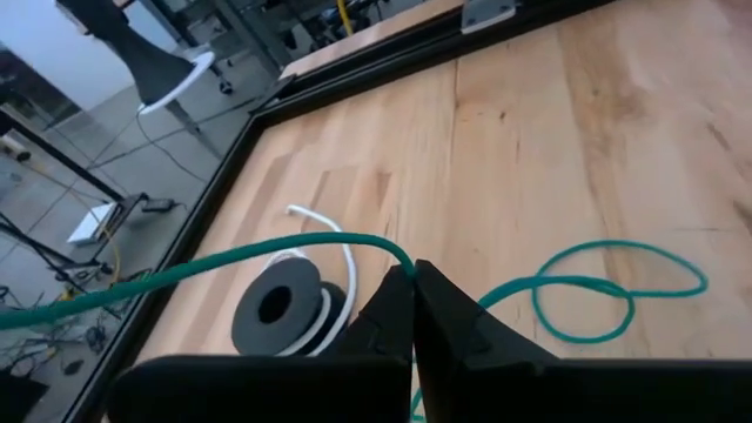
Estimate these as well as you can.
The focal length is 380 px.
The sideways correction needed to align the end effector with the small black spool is 7.5 cm left.
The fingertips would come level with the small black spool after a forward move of 10.9 cm.
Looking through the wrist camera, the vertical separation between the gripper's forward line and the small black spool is 8.4 cm down.
